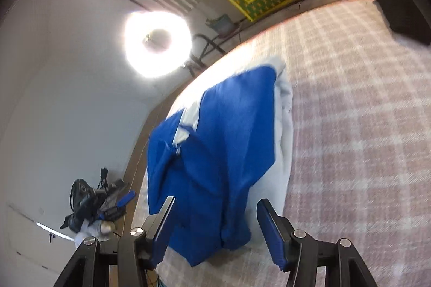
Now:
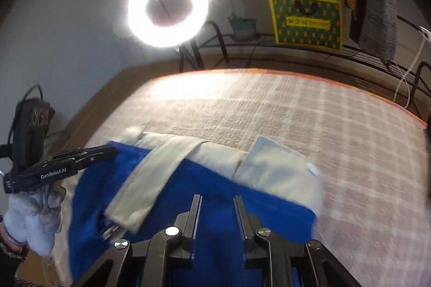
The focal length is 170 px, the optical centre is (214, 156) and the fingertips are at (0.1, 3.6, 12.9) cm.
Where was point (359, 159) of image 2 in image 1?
[316, 45]
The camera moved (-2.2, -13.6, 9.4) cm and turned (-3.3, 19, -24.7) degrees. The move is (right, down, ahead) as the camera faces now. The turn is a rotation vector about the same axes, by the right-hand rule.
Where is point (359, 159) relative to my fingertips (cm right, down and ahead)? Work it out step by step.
Match in image 1: (316, 45)
Lens distortion: too large to triangulate
Depth by eye ≈ 16.7 cm
Right of the camera ≈ 19.6 cm
Down from the camera ≈ 0.5 cm
From the fingertips = (right, down, depth) - fingertips = (19.6, 0.5, 16.7) - (0.1, 3.6, 12.9) = (19.5, -3.1, 3.8) cm
Between the fingers? no
